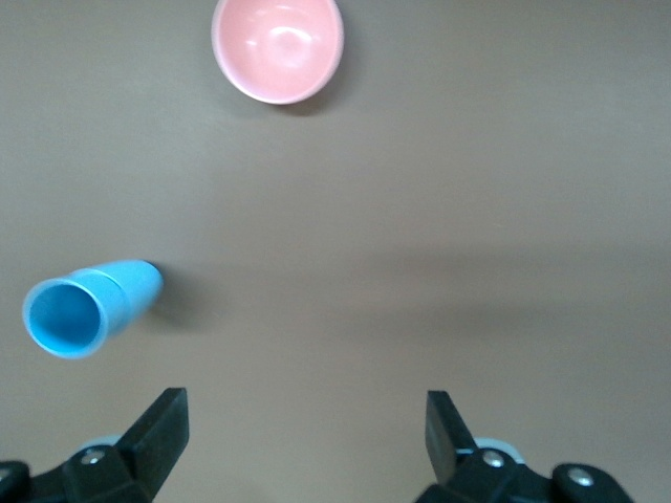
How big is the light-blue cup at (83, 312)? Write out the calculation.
True size ≈ 14.9 cm
Opposite edges: (28, 330), (160, 288)
Size in pixels = √((160 − 28)² + (330 − 288)²) = 139 px
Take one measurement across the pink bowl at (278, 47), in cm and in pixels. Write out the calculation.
True size ≈ 13.5 cm
Opposite edges: (214, 51), (341, 51)
Size in pixels = 341 − 214 = 127 px
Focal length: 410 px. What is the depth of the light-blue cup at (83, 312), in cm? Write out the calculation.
Distance from the camera = focal length × true size ÷ size in pixels = 410 × 14.9 ÷ 139 = 43.9 cm
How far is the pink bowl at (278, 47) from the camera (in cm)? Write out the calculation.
Distance from the camera = focal length × true size ÷ size in pixels = 410 × 13.5 ÷ 127 = 43.6 cm
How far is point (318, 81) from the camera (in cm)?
43.7
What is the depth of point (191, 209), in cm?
52.2
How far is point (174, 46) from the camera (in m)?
0.48
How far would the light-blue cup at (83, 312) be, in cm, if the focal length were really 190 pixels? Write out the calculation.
Distance from the camera = focal length × true size ÷ size in pixels = 190 × 14.9 ÷ 139 = 20.4 cm
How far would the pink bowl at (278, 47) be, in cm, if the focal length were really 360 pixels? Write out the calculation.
Distance from the camera = focal length × true size ÷ size in pixels = 360 × 13.5 ÷ 127 = 38.3 cm
